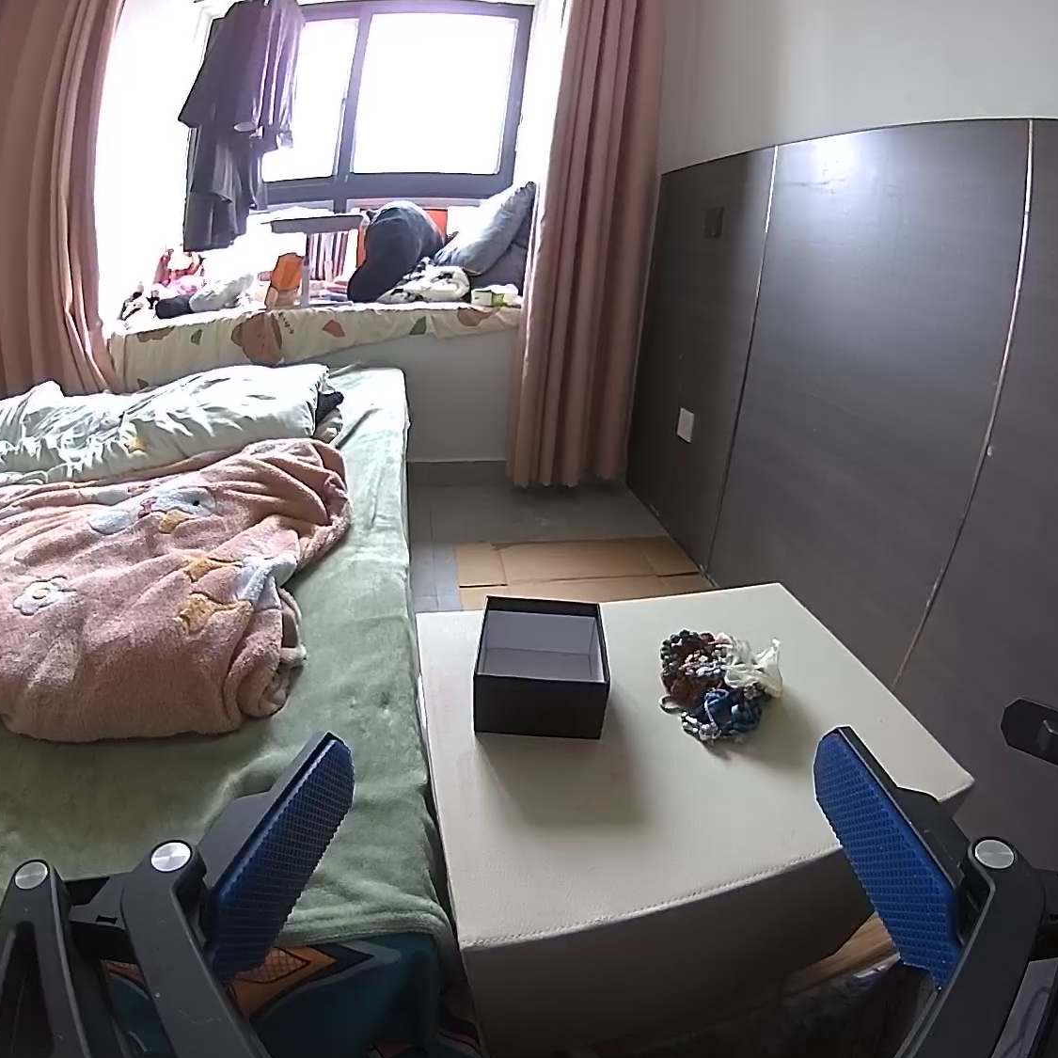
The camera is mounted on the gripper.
width (the black box) - 0.106 m
range to the black box - 0.465 m
distance between the pink blanket at pixel x=107, y=638 and the black box at pixel x=541, y=659 - 0.384 m
